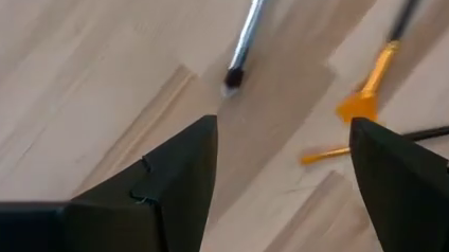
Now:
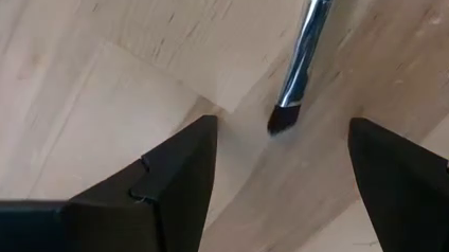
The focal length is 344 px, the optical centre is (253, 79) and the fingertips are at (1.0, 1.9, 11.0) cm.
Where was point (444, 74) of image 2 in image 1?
[322, 62]
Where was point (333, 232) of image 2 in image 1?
[262, 180]
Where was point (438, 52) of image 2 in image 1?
[318, 49]
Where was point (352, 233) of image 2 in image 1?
[275, 183]
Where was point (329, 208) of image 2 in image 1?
[260, 157]
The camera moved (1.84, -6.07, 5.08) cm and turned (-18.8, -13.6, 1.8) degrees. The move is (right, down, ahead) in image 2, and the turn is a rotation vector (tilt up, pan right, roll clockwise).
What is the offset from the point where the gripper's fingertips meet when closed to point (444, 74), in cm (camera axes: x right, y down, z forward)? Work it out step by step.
Same point in image 1: (322, 62)
Lens distortion: small
Corrected for the turn = (322, 62) rotated by (18.8, 13.6, -1.8) degrees = (421, -69)
Shift in y = -69 − 74 = -143 px
Pixels from centre = -69 − 79 = -148 px
Depth = (focal length × move down − pixels from centre × move ahead) / shift = (344 × (-6.07) − (-148) × 5.08) / (-143) = (-2088.08 − (-751.84)) / (-143) = -1336.24 / (-143) = 9.3 cm
Right of the camera = (x − centre x) × depth / focal length = (444 − 253) × 9.3 / 344 = 5.2 cm
Down from the camera = (y − centre y) × depth / focal length = (74 − 79) × 9.3 / 344 = -0.1 cm
From the fingertips = (right, down, depth) − fingertips = (5.2, -0.1, 9.3) − (1.0, 1.9, 11.0) = (4.2, -2.0, -1.7) cm
Between the fingers? no
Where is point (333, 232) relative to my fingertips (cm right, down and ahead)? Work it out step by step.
Same point in image 1: (262, 180)
Lens distortion: small
Corrected for the turn = (262, 180) rotated by (18.8, 13.6, -1.8) degrees = (346, 64)
Shift in y = 64 − 232 = -168 px
Pixels from centre = 64 − 79 = -15 px
Depth = (focal length × move down − pixels from centre × move ahead) / shift = (344 × (-6.07) − (-15) × 5.08) / (-168) = (-2088.08 − (-76.2)) / (-168) = -2011.88 / (-168) = 12.0 cm
Right of the camera = (x − centre x) × depth / focal length = (333 − 253) × 12.0 / 344 = 2.8 cm
Down from the camera = (y − centre y) × depth / focal length = (232 − 79) × 12.0 / 344 = 5.3 cm
From the fingertips = (right, down, depth) − fingertips = (2.8, 5.3, 12.0) − (1.0, 1.9, 11.0) = (1.8, 3.4, 1.0) cm
Between the fingers? no
